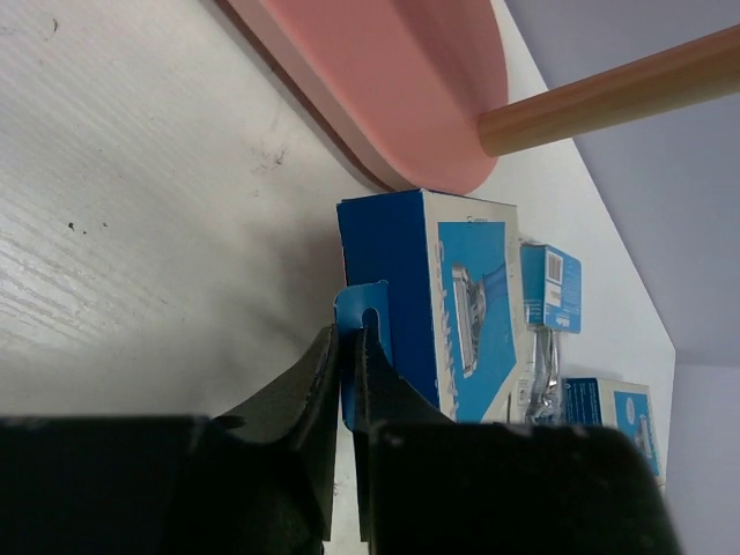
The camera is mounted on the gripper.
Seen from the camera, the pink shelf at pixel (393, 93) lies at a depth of 24 cm.
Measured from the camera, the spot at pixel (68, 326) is 15 cm away.
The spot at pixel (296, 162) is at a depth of 23 cm.
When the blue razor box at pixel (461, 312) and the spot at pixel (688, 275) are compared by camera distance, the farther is the spot at pixel (688, 275).
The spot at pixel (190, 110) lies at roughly 19 cm from the camera.
